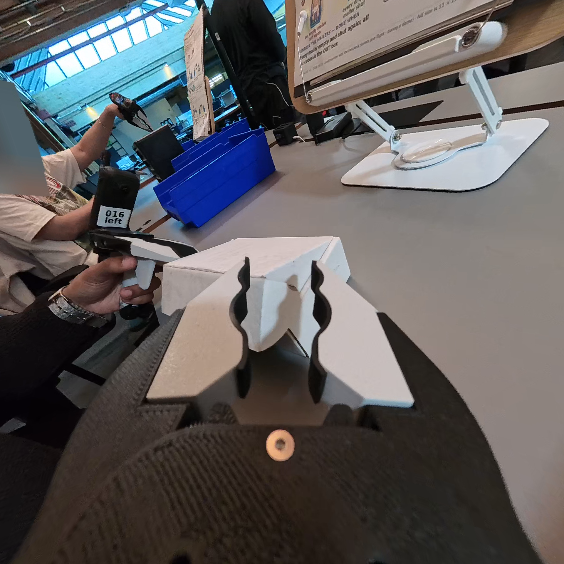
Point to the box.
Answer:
(274,247)

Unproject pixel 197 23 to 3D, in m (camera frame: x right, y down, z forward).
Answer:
(-0.365, -1.111, 1.019)

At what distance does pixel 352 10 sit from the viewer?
0.252 meters

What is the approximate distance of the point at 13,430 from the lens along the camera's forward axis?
346 mm

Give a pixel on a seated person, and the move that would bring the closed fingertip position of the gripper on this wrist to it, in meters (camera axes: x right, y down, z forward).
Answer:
(36, 219), offset (-0.874, -0.207, 0.691)

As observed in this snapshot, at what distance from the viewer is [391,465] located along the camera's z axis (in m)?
0.047

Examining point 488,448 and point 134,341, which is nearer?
point 488,448

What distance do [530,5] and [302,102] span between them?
25.3 centimetres

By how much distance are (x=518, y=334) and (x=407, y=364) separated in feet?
0.483

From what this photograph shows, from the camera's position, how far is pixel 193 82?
3.834ft

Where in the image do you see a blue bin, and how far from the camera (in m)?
(219, 177), 0.553 m

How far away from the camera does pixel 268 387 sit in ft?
0.676

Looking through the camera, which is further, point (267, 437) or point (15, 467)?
point (15, 467)

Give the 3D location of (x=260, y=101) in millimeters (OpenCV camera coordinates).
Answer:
(-150, -1256, 1644)

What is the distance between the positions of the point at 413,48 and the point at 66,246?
1.246 metres

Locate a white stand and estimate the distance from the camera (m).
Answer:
(442,158), 0.327 m

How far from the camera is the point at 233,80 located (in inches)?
57.06

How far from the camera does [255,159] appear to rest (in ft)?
1.932

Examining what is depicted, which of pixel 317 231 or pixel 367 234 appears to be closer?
pixel 367 234

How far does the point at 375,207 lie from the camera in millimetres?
326

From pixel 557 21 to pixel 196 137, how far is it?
1.404 metres
